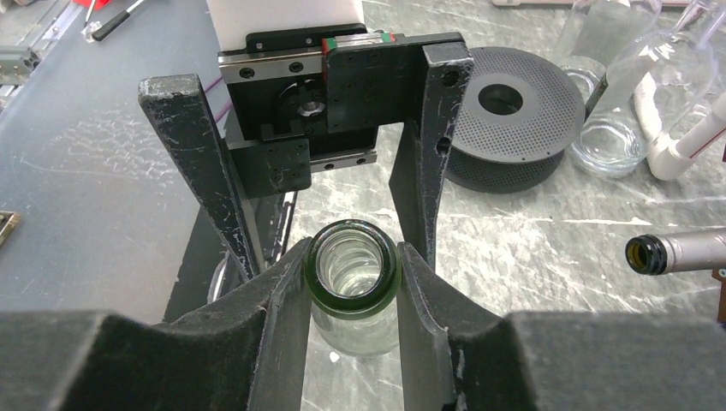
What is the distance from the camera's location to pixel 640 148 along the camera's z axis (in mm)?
467

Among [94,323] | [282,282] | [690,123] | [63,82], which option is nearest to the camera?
[94,323]

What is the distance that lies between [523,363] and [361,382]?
1.224 feet

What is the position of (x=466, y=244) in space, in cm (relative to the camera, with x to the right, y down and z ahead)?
(11.3, 4.8, 43.6)

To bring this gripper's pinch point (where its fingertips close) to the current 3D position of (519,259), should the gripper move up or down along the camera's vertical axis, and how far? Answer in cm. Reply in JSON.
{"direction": "down", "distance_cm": 4.4}

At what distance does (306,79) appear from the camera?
0.166 m

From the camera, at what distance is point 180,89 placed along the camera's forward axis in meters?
0.129

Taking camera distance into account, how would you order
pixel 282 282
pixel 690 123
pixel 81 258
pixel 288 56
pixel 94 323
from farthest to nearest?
pixel 81 258, pixel 690 123, pixel 288 56, pixel 282 282, pixel 94 323

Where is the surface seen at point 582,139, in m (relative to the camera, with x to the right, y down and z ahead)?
(0.280, -0.085, 0.485)

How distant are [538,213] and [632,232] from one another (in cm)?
10.7

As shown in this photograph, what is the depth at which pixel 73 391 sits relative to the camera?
0.105 ft

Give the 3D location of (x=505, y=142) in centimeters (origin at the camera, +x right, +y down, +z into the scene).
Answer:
(15.6, -7.0, 42.6)

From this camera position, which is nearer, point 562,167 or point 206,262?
point 206,262

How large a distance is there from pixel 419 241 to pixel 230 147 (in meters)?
0.105

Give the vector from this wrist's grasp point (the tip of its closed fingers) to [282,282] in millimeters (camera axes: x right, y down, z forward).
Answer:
(-17, 2, -51)

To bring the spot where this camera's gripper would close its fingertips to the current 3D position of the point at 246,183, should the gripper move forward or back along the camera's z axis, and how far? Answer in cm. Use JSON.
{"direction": "forward", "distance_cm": 5.3}

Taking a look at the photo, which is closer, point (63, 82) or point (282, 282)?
point (282, 282)

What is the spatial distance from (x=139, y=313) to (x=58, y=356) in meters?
0.455

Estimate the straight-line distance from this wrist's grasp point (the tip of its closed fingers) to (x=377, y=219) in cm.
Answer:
31.0

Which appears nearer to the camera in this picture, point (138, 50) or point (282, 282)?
point (282, 282)

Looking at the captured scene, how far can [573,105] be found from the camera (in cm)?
44.9

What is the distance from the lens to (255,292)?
91mm

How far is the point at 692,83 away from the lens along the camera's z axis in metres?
0.365

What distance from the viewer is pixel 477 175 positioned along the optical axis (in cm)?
46.9

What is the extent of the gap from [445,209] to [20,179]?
590 mm

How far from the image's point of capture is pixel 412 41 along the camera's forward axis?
0.498 feet

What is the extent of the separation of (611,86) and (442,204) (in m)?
0.236
